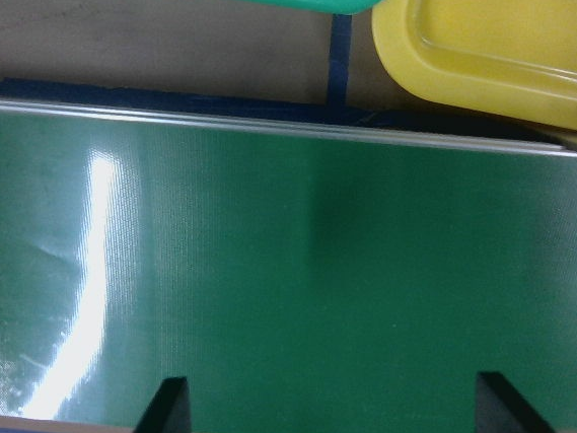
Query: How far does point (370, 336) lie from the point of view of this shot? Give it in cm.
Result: 20.9
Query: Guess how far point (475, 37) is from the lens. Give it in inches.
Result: 8.9
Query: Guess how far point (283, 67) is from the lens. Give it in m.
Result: 0.238
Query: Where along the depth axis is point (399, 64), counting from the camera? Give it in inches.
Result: 8.2
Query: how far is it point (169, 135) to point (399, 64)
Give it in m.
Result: 0.104
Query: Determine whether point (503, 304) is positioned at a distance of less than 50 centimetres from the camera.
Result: yes
